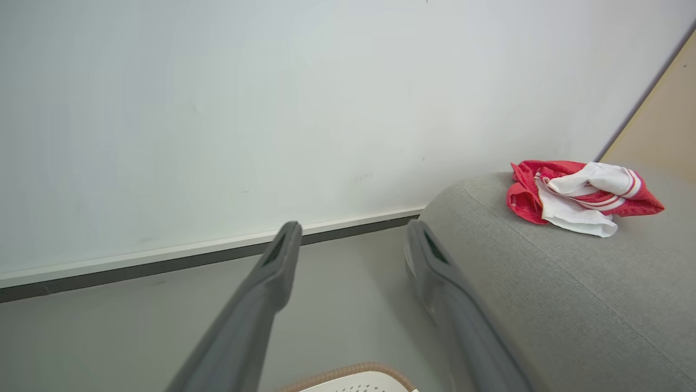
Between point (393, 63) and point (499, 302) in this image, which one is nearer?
point (499, 302)

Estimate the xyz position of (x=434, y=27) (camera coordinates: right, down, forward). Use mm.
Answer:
(180, -374, 543)

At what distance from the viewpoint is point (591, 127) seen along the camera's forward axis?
112.9 centimetres

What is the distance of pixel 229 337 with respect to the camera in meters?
0.061

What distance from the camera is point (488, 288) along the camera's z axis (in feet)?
1.452

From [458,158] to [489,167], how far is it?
193mm

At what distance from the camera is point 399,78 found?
58.0cm

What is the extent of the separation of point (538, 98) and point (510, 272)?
27.87 inches

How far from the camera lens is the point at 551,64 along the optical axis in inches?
30.01

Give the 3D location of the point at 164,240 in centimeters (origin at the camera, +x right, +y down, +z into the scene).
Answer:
(-39.7, 7.2, 56.4)

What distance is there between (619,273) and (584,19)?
30.36 inches

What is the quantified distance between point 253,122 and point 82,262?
44.4 centimetres

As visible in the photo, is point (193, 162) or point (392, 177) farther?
point (392, 177)

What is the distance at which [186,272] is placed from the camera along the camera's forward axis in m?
0.619

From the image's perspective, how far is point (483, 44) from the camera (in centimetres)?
62.0

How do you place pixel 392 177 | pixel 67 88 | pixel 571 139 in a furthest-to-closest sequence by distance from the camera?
pixel 571 139 → pixel 392 177 → pixel 67 88

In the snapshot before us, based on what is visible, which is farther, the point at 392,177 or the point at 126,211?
the point at 392,177

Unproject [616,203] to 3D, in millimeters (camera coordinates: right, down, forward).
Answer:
(427, -5, 404)

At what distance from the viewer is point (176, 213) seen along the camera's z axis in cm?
53.9

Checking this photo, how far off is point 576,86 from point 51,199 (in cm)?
143.0

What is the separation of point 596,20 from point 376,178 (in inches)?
31.62

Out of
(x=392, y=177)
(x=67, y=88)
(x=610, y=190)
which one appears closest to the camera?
(x=67, y=88)

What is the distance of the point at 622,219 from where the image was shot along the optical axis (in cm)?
44.5
